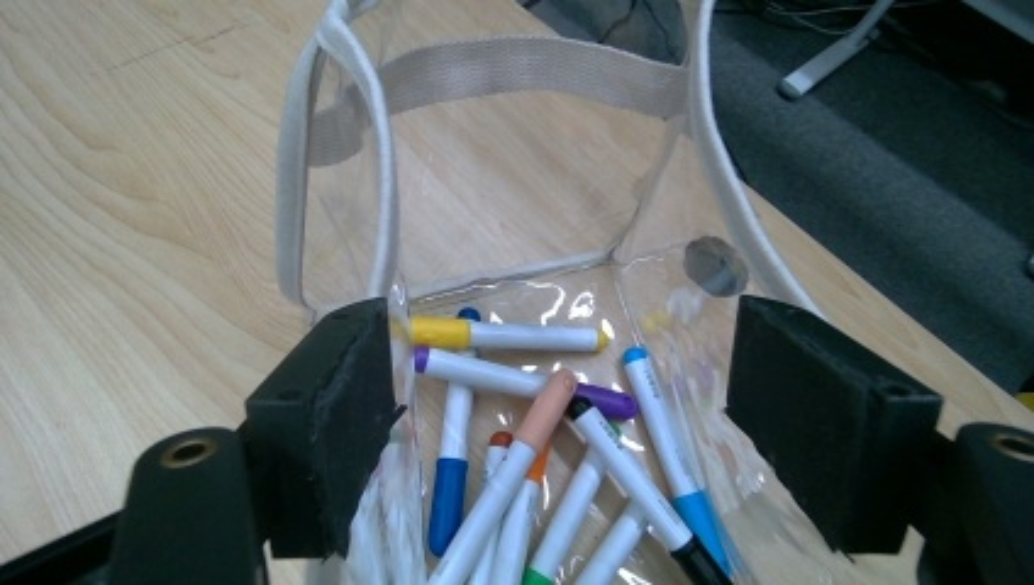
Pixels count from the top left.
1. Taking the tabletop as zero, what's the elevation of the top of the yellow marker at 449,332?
3.6 centimetres
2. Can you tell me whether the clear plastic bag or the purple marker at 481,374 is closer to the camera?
the purple marker
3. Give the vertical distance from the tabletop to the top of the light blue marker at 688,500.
1.9 centimetres
